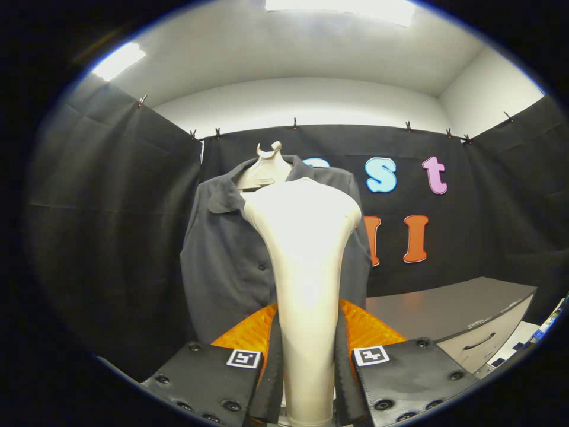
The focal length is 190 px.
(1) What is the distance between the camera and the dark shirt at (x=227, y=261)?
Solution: 427 mm
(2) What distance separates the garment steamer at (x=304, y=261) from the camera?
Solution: 115 mm
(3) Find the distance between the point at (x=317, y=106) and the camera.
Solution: 1842 mm
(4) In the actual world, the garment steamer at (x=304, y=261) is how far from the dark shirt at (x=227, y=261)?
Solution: 357 mm
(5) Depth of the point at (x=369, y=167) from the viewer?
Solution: 1124 mm
